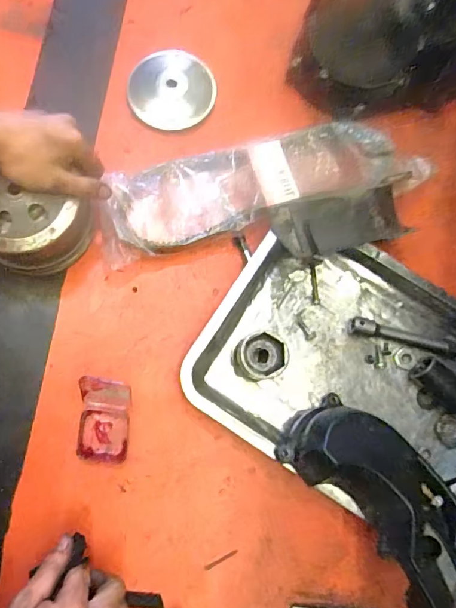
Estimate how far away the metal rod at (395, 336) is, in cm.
48.4
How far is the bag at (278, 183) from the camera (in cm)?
50.6
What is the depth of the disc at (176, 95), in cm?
54.5
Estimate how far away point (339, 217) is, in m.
0.47
